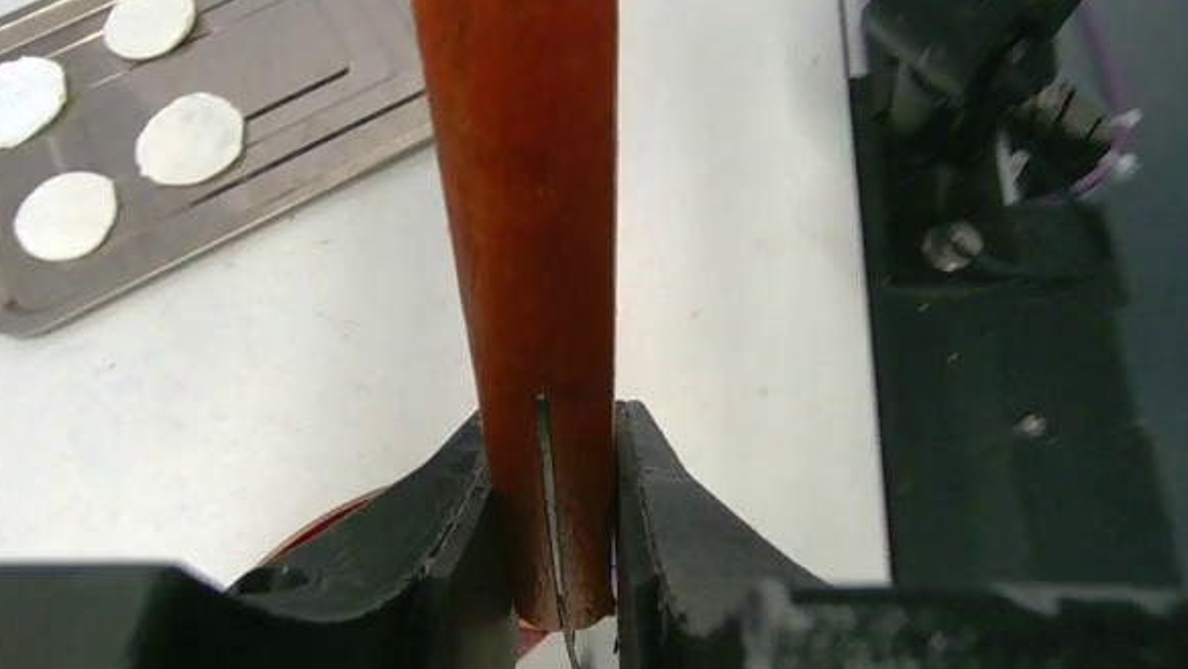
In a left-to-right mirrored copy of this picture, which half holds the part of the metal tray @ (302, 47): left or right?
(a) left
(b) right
(b) right
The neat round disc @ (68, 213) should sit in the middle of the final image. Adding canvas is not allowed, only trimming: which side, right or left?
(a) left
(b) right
(b) right
